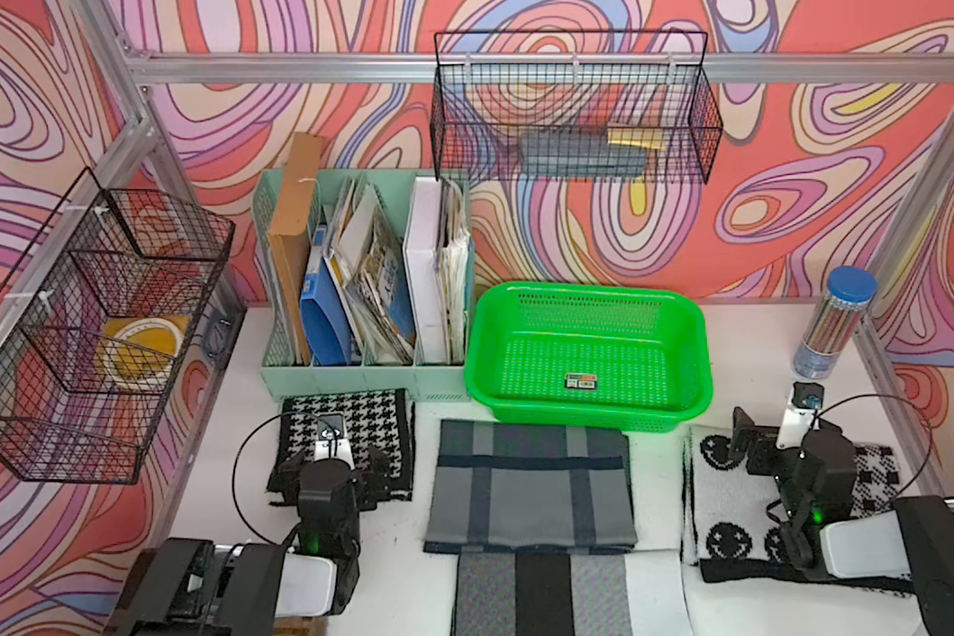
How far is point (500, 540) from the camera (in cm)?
90.2
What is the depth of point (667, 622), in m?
0.842
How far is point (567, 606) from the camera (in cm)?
85.7
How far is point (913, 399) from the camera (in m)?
1.134
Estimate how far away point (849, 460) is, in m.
0.732
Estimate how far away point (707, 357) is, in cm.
101.9
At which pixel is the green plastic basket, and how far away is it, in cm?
(550, 358), 114.3 cm
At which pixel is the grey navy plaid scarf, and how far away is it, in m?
(520, 486), 0.966 m
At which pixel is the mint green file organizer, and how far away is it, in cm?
(364, 279), 95.4 cm
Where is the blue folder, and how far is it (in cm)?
(326, 335), 98.4 cm
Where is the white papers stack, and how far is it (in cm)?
(436, 236), 95.2 cm
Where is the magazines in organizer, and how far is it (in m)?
(370, 263), 0.982 m
